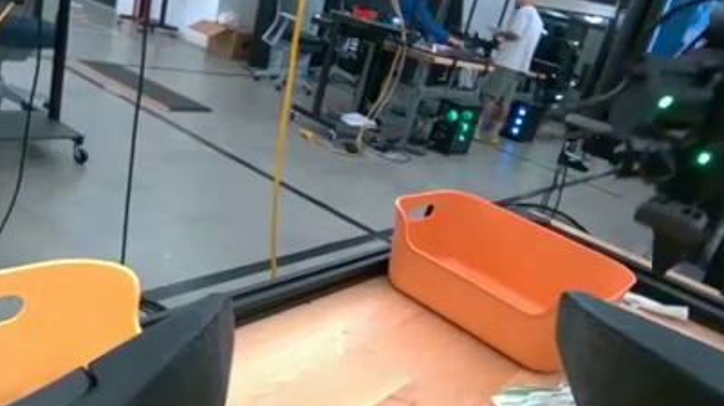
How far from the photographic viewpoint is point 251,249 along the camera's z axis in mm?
2311

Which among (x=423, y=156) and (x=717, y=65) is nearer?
(x=717, y=65)

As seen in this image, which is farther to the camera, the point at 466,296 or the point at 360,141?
the point at 360,141

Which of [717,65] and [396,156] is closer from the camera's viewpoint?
[717,65]

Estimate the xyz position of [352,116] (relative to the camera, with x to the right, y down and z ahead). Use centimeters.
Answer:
(-6.6, -58.5, 397.8)

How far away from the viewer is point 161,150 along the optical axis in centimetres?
305.2

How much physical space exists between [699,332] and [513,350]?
0.989ft

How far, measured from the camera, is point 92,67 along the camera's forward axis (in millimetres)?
4132

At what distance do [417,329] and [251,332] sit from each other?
148 mm

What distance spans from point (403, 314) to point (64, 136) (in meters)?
2.436

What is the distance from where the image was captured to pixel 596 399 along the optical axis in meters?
0.093

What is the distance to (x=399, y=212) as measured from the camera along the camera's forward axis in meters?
0.552

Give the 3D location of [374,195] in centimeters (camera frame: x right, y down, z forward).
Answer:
(6.6, -3.8, 324.3)

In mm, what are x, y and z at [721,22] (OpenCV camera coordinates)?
(319, -160, 530)

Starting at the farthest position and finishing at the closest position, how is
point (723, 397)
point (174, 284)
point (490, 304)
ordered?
point (174, 284)
point (490, 304)
point (723, 397)

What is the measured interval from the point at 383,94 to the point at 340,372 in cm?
370.2

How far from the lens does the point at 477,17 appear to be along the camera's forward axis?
4603 millimetres

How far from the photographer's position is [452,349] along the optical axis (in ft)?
1.567

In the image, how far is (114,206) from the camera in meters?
2.323

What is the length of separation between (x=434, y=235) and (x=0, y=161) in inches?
93.05

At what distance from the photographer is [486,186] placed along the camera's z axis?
398.3 cm

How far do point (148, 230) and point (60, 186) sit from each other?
1.620 ft

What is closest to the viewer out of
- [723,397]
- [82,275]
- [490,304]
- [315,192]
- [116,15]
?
[723,397]
